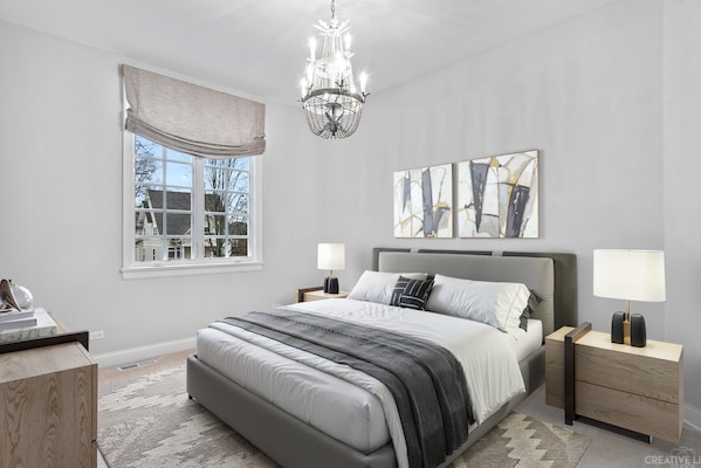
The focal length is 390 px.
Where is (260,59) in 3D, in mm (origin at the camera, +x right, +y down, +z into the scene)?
(-861, -1676, 3781)

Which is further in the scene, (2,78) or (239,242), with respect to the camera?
(239,242)

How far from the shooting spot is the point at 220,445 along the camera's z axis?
2277mm

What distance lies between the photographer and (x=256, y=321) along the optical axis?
9.32 ft

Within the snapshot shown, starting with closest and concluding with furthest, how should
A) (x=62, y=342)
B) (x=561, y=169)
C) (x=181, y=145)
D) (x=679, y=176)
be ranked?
1. (x=62, y=342)
2. (x=679, y=176)
3. (x=561, y=169)
4. (x=181, y=145)

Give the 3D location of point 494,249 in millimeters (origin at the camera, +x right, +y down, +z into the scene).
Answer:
(1326, 145, 3590)

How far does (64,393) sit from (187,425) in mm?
959

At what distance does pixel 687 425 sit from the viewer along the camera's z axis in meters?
2.42

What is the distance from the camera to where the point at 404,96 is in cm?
437

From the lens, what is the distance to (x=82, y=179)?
11.6ft

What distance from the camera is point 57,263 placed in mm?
3427

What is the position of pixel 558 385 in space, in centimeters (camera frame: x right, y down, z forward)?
(135, 98, 252)

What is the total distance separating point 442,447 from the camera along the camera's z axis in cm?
184

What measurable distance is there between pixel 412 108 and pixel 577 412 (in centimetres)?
320

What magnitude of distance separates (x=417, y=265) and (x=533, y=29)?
2306 mm

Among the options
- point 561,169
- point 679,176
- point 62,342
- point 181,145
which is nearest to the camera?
point 62,342

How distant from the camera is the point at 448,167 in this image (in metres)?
3.89

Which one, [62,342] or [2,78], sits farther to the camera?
[2,78]

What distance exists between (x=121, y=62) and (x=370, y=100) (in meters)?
2.60

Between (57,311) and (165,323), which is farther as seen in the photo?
(165,323)

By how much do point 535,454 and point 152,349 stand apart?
3.45m

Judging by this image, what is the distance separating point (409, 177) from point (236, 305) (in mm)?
2450

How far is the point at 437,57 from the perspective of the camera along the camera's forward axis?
377 cm
